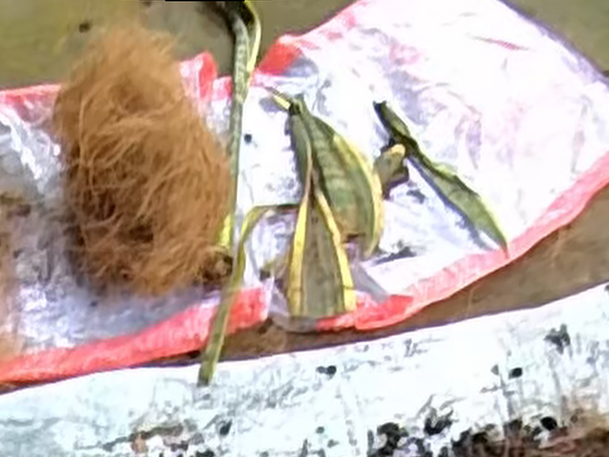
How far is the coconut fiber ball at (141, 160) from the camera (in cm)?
69.7
